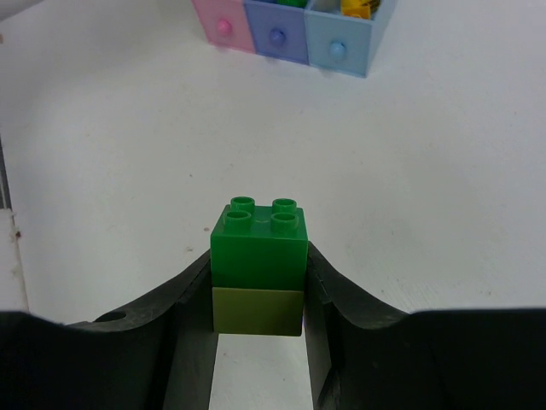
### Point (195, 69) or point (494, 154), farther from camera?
I'd go with point (195, 69).

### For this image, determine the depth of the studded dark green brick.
Roughly 10.9 centimetres from the viewpoint.

